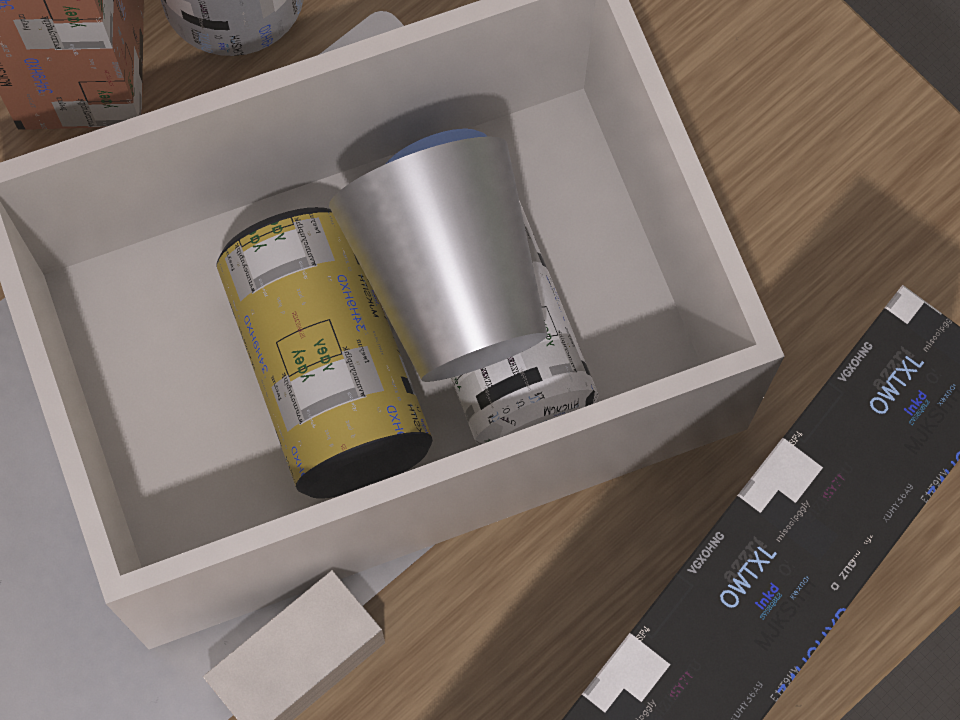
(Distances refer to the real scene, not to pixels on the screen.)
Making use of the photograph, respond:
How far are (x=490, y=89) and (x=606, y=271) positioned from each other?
0.105 m

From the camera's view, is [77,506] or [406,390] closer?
[77,506]

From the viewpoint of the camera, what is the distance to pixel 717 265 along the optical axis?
0.893 metres

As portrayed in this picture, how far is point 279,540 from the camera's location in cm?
84.8

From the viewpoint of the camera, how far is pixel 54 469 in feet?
3.212

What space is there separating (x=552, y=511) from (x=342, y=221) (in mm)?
179

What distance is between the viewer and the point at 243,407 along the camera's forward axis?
985 millimetres

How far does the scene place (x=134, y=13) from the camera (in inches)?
39.99

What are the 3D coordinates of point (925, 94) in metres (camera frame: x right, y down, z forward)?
(0.224, -0.133, 1.039)

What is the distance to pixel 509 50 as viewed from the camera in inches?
37.74

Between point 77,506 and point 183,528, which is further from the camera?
point 183,528

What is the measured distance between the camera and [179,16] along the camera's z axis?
1.010m

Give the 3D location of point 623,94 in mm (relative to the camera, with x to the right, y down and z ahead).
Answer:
(66, -123, 953)

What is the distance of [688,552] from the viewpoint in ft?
3.183

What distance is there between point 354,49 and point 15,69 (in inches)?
6.63

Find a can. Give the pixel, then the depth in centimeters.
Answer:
(322,354), 92.4 centimeters

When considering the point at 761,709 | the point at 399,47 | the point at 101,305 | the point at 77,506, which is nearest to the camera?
the point at 761,709

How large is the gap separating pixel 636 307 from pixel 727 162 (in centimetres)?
9.0
